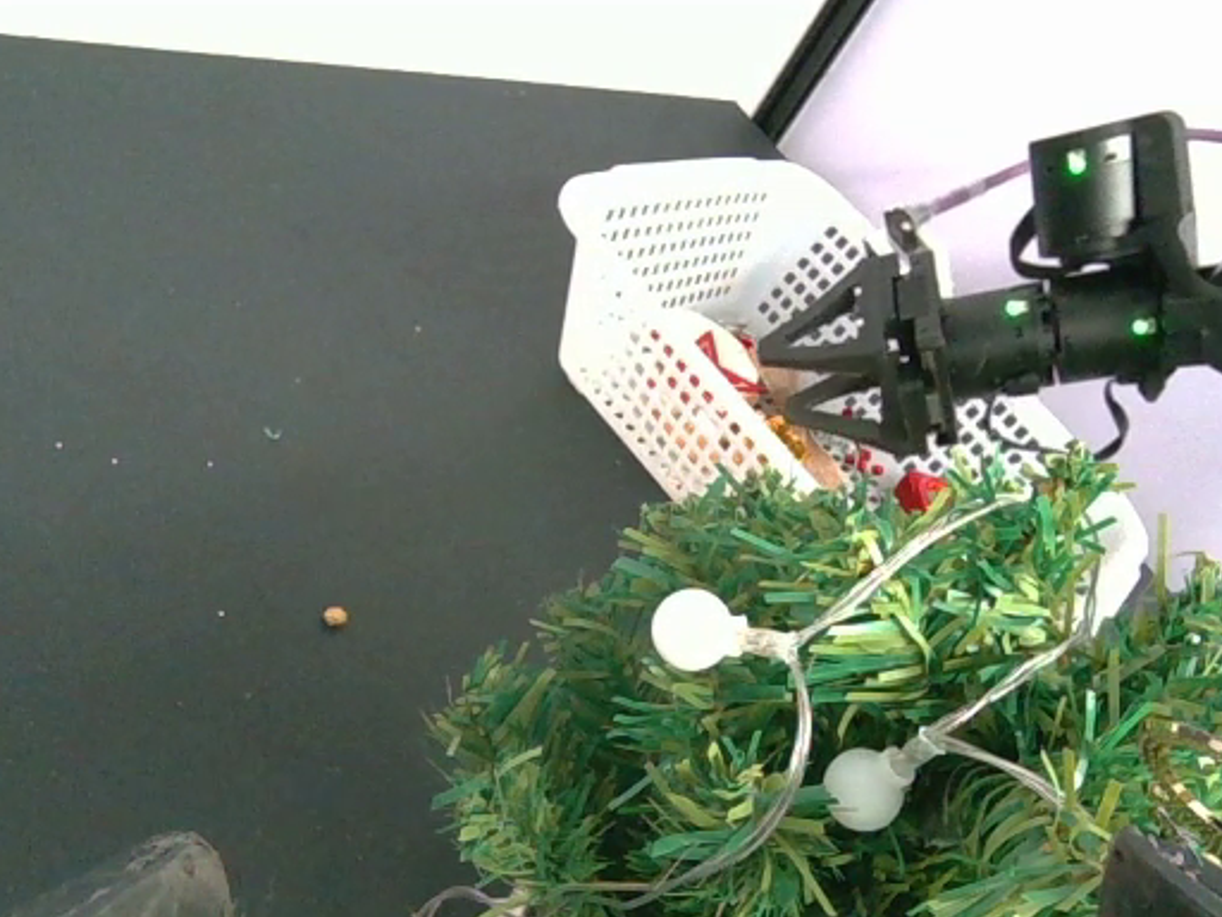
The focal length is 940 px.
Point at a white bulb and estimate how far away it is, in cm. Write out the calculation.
Pixel: (695, 631)
Endpoints: (660, 604), (725, 657)
Apparent size = √((725 − 660)² + (657 − 604)²) = 84 px
True size ≈ 1.5 cm
Depth = focal length × true size / apparent size = 940 × 1.5 / 84 = 16.8 cm
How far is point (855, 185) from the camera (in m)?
0.947
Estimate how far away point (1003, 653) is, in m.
0.182
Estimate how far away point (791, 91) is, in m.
0.936
